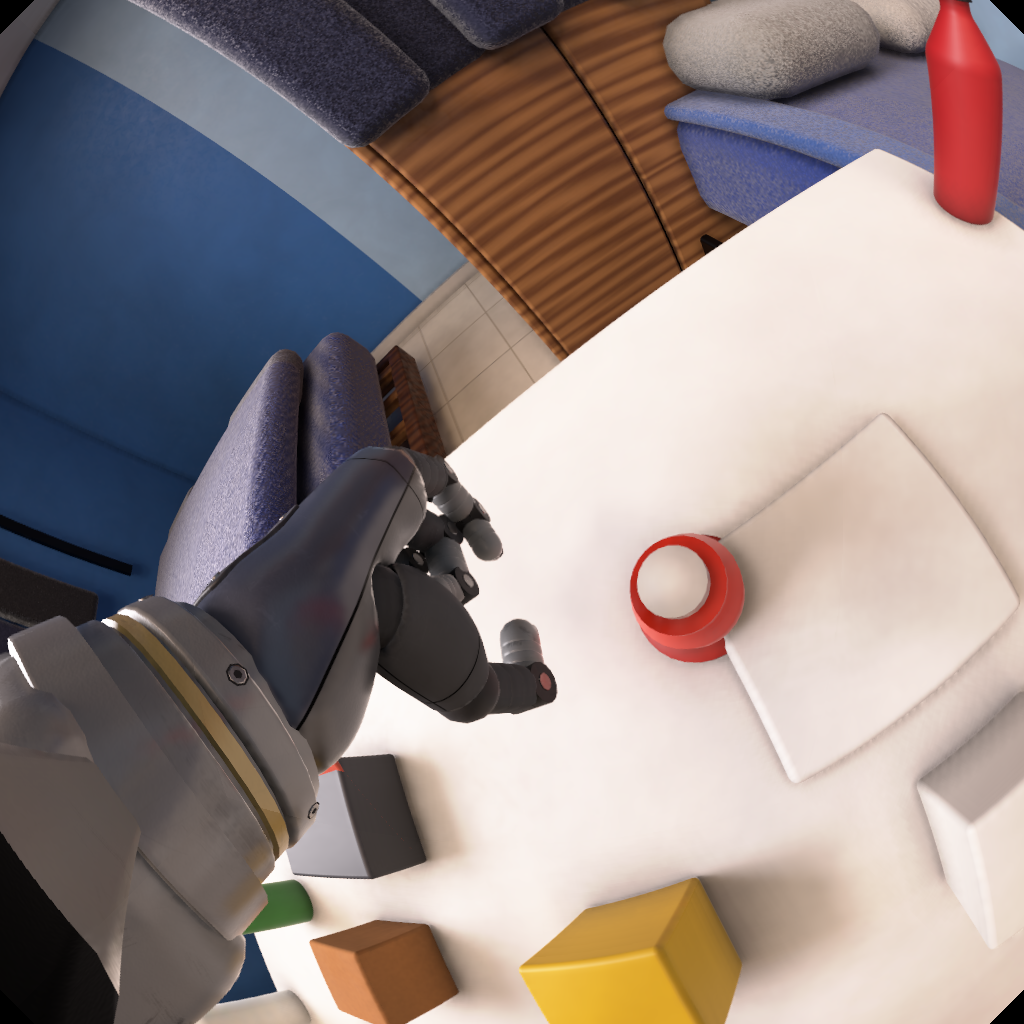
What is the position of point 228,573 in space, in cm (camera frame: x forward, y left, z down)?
(7.4, 6.0, 1.3)

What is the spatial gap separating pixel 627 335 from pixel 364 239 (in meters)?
1.845

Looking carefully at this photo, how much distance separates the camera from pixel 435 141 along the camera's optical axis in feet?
1.741

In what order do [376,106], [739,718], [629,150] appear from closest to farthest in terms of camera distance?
[739,718], [376,106], [629,150]

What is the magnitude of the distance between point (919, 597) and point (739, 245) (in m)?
0.301

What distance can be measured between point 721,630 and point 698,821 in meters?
0.118

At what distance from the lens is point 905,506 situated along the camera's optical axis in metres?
0.151

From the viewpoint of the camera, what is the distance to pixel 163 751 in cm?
3.6

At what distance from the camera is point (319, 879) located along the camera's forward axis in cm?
30.7

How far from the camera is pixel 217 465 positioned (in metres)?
1.138

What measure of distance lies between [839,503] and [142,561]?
257.0cm

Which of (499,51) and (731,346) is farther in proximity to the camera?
(499,51)

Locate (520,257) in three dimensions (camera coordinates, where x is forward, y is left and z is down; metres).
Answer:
(0.777, -0.018, -0.535)

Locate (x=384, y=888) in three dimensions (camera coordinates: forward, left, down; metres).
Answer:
(0.262, 0.116, 0.341)

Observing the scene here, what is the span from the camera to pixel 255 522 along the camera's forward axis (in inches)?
30.37

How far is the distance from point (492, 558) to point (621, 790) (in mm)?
161

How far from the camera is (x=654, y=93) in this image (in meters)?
0.515

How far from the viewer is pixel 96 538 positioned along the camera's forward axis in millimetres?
1407

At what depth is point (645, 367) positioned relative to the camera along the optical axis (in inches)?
11.46

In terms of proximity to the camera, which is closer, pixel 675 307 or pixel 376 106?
pixel 675 307

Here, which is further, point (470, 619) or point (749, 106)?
point (749, 106)

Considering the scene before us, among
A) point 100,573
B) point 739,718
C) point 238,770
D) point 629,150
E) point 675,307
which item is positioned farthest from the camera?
point 100,573

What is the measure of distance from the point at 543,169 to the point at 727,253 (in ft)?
1.904
